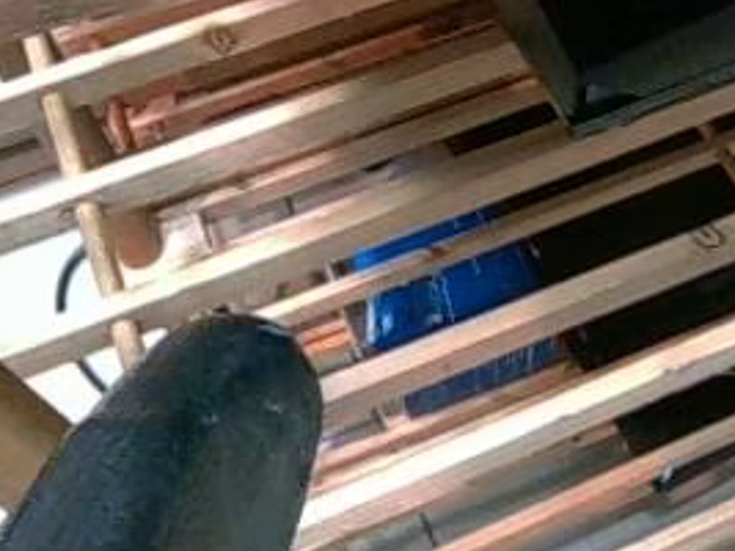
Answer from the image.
Camera distance of point (x=711, y=340)? Round it. Spell it out.
Answer:
Twenty-nine centimetres
What's the length of the vector from point (x=653, y=26) to point (x=711, y=340)? Round it. Spell it out.
Answer:
Nine centimetres
Is point (x=653, y=26) in excess of 60 centimetres from the lens?
Answer:
No
Depth-wise, point (x=224, y=370) or point (x=103, y=315): which comes first?
Answer:
Point (x=224, y=370)
How far does the camera sit from point (x=141, y=172)? Round it. Spell it out.
Answer:
Thirty-five centimetres
Looking at this photo, what's the depth of point (x=697, y=73)? Round it. Spell it out.
Answer:
Thirty-one centimetres
Please report the distance between the lens and point (x=406, y=213). Round it. Spell it out.
Answer:
Thirty-two centimetres
